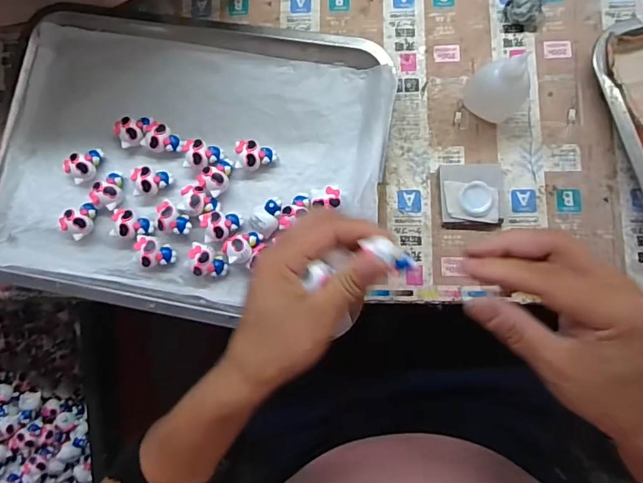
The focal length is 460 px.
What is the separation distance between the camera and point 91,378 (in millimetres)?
551

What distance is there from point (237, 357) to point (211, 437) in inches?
2.37

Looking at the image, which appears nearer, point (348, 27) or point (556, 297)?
point (556, 297)

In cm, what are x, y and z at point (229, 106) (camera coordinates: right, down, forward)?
(-8.3, -12.2, 40.0)

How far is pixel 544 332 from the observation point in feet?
0.849

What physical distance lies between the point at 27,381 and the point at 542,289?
23.50 inches

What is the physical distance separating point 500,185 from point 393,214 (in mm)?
92

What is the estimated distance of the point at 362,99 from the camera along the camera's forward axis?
1.310 feet

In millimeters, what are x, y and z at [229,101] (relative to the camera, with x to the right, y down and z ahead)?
(-83, -126, 400)

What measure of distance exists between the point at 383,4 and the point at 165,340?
0.584m

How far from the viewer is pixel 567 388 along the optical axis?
262mm

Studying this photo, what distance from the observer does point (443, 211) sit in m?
0.384

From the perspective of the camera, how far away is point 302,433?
460 millimetres

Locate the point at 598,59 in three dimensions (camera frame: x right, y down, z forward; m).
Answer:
(0.229, -0.150, 0.374)

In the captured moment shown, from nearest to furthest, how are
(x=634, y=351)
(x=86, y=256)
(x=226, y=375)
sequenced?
1. (x=634, y=351)
2. (x=226, y=375)
3. (x=86, y=256)

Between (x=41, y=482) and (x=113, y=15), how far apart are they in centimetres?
55.7

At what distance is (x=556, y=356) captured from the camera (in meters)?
0.258

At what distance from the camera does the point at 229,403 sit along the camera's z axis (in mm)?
281

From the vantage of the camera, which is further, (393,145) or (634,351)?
(393,145)

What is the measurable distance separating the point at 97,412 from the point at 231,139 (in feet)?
1.263

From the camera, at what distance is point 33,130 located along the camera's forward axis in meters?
0.408

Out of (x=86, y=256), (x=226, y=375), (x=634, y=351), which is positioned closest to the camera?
(x=634, y=351)

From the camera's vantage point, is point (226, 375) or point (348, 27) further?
point (348, 27)
